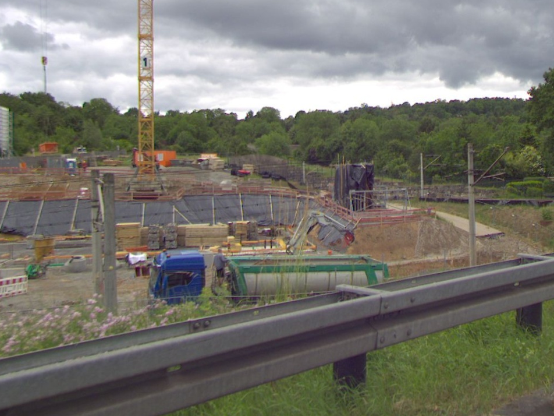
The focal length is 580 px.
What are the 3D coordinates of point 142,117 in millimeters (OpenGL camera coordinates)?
(-16191, 10642, -71281)

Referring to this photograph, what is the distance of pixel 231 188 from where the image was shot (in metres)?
74.6

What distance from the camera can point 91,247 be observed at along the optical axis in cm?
5680

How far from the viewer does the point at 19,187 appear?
71.0m

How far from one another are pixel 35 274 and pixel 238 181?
36.1 m

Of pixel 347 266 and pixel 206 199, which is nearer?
pixel 347 266

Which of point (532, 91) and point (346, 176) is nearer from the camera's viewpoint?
point (346, 176)

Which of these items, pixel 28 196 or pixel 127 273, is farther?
pixel 28 196

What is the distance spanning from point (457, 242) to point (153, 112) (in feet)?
135

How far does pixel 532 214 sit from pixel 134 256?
36826mm

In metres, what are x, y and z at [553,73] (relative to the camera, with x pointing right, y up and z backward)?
(32.95, 15.27, -65.25)

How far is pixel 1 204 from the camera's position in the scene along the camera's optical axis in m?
66.7

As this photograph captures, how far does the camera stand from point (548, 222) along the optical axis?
51.4m

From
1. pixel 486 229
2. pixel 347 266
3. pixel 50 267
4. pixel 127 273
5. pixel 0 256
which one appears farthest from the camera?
pixel 486 229

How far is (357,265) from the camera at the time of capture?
28473 mm

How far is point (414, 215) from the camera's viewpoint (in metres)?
53.4

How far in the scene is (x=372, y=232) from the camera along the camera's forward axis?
4930cm

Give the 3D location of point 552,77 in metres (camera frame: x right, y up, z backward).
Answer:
(33.21, 14.97, -65.95)

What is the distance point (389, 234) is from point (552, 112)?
2842cm

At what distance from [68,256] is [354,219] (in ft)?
77.2

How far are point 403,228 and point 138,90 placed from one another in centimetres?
3765

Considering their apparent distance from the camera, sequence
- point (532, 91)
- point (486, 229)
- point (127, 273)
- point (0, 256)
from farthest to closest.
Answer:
point (532, 91)
point (486, 229)
point (0, 256)
point (127, 273)

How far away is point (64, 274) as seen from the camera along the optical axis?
42.7 m
